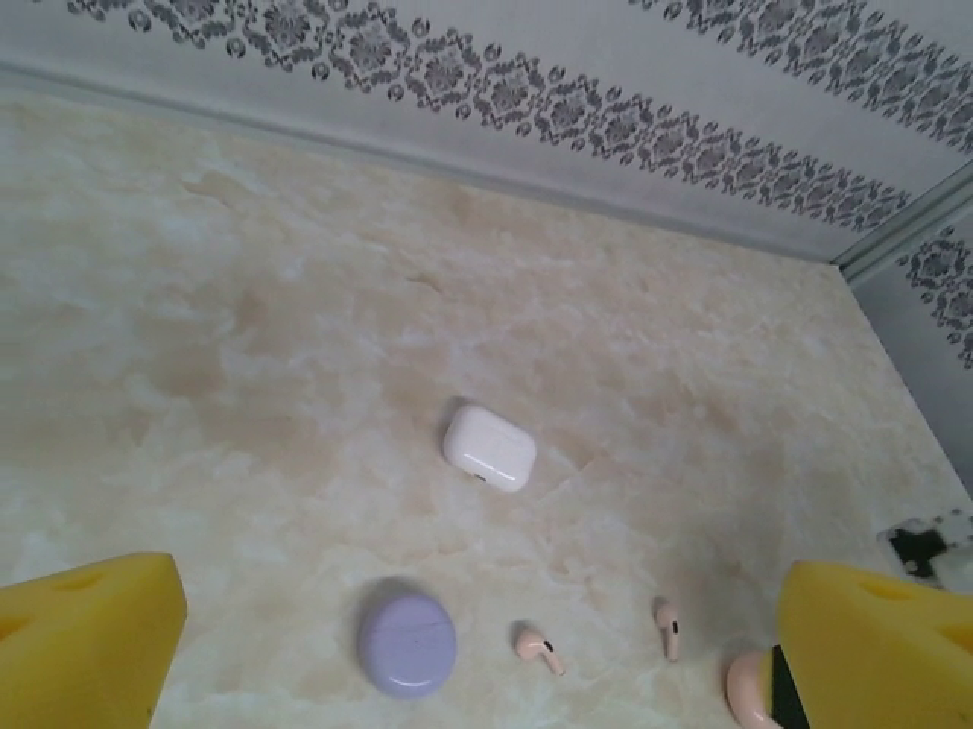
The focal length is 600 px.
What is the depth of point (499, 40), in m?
0.453
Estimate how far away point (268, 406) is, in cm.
34.3
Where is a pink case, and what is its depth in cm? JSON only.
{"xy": [748, 688], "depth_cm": 36.5}
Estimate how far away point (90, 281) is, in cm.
33.5
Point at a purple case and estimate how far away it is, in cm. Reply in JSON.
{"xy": [406, 643], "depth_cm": 29.2}
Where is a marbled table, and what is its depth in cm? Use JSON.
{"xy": [230, 381], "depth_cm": 34.1}
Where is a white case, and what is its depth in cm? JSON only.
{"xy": [490, 447], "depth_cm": 37.2}
